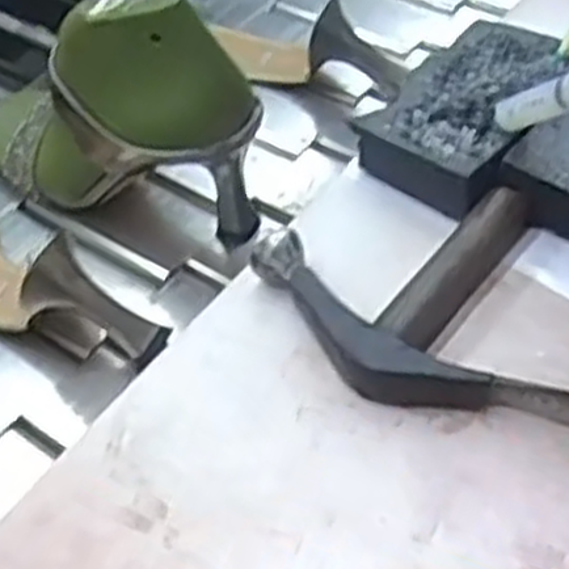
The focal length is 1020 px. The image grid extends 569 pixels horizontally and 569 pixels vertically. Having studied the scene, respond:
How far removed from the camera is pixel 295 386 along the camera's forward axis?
1.554 ft

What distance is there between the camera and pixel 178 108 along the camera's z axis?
1.787 ft

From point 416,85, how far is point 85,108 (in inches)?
7.26

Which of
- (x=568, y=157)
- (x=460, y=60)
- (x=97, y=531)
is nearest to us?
(x=97, y=531)

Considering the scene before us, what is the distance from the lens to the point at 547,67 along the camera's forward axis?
55.7 centimetres

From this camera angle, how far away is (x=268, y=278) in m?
0.502

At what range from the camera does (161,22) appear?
520mm

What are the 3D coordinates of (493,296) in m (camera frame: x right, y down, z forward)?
(0.103, 0.006, 0.499)

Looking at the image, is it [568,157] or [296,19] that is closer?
[568,157]

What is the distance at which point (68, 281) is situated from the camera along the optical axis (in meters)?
0.540

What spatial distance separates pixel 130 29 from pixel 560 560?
1.077ft

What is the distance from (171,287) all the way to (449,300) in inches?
7.69

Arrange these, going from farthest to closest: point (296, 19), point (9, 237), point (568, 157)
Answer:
point (296, 19) → point (9, 237) → point (568, 157)

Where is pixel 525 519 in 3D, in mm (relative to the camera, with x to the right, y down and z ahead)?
(98, 95, 416)

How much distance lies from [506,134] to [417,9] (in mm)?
292

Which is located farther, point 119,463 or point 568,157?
point 568,157

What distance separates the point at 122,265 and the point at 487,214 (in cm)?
22.8

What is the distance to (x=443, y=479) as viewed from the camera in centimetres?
43.2

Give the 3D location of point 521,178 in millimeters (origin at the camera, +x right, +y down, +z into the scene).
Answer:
(119, -53, 503)

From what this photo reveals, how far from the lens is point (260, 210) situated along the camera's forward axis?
635mm

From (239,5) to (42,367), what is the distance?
1.152ft

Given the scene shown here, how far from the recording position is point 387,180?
55.2cm
